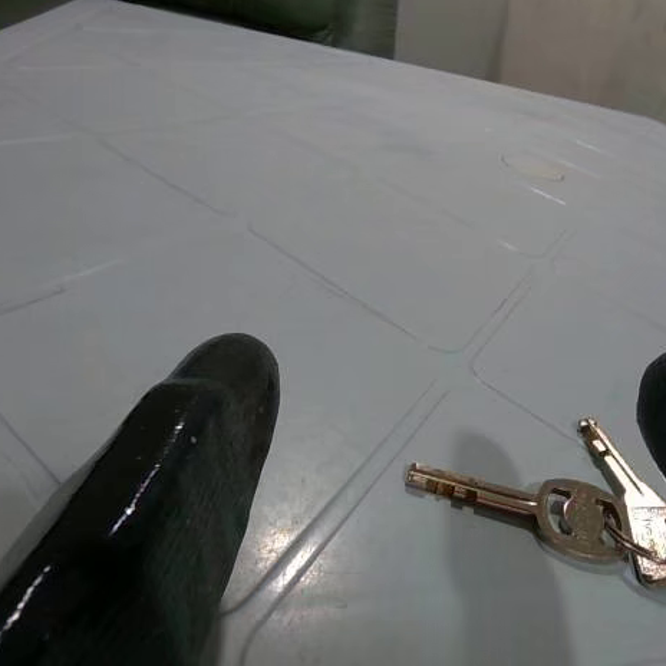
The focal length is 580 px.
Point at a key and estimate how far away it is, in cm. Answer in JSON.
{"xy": [580, 536], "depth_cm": 13.6}
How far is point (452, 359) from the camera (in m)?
0.190
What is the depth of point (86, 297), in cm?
17.1
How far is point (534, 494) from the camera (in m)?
0.143
